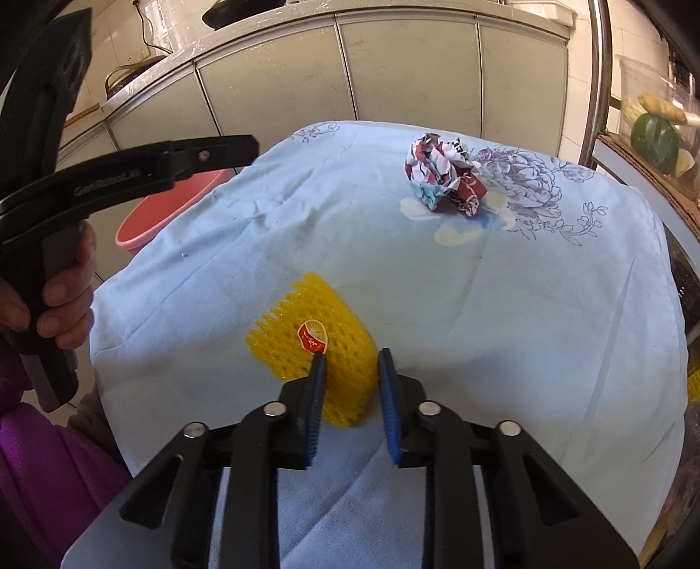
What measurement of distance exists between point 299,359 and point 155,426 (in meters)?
0.110

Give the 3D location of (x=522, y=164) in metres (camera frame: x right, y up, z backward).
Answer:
(0.180, 0.131, -0.219)

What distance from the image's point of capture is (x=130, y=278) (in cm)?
22.0

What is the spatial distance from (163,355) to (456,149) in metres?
0.265

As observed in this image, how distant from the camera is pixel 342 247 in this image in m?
0.196

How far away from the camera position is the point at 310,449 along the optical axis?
69 millimetres

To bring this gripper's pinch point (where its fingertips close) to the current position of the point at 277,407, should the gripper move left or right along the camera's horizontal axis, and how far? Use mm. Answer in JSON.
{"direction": "left", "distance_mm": 24}

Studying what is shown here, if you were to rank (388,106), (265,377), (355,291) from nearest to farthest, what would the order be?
(265,377) → (355,291) → (388,106)

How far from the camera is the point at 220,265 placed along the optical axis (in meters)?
0.207

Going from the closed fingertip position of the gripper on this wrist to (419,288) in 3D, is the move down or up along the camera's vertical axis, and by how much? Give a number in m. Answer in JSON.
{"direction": "up", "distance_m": 0.037}

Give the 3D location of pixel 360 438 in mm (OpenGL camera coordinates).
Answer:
(4, -68, -110)

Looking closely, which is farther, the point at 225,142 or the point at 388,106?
the point at 388,106

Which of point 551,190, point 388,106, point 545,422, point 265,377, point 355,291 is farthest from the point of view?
point 388,106

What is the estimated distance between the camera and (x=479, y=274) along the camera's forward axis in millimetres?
159

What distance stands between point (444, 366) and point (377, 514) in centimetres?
7.9

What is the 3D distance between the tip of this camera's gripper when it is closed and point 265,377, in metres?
0.050

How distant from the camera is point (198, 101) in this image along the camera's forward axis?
1.748 feet

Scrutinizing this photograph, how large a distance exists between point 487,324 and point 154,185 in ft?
0.562

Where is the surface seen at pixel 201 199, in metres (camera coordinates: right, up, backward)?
(-0.188, 0.112, -0.289)

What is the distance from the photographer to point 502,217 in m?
0.189

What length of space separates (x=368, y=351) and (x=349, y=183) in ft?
0.600

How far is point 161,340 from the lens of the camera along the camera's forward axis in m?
0.165

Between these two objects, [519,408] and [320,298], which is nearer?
[519,408]

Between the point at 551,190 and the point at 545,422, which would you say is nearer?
the point at 545,422

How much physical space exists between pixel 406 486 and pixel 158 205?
55.0cm

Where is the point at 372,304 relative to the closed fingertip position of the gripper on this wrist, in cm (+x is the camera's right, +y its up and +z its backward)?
(1.2, 2.7, -3.0)

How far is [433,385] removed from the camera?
12.1 centimetres
